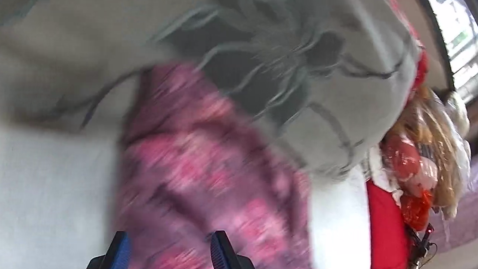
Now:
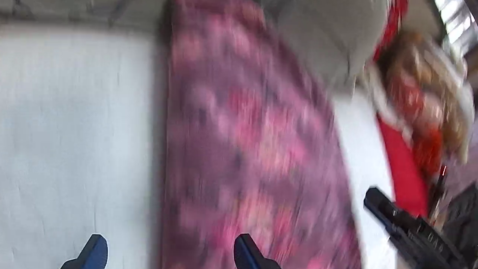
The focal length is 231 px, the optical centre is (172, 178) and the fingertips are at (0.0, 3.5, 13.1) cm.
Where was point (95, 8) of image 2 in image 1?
[66, 105]
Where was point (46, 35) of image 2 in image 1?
[11, 130]
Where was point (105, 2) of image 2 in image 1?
[79, 98]
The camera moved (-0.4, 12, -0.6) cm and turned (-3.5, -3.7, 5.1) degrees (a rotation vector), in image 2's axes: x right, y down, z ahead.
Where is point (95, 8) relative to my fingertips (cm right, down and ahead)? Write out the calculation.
In image 1: (66, 105)
Lens distortion: too large to triangulate
Depth ≈ 20.0 cm
Right of the camera ≈ -8.8 cm
Down from the camera ≈ -19.4 cm
From the fingertips = (right, down, depth) - fingertips = (-8.8, -19.4, 20.0) - (0.0, 3.5, 13.1) = (-8.8, -22.9, 6.9) cm
Between the fingers? no
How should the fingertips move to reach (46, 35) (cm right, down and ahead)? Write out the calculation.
In image 1: (11, 130)
Lens distortion: too large to triangulate
Depth ≈ 18.1 cm
Right of the camera ≈ -13.2 cm
Down from the camera ≈ -15.0 cm
From the fingertips = (right, down, depth) - fingertips = (-13.2, -15.0, 18.1) - (0.0, 3.5, 13.1) = (-13.2, -18.5, 5.0) cm
Between the fingers? no
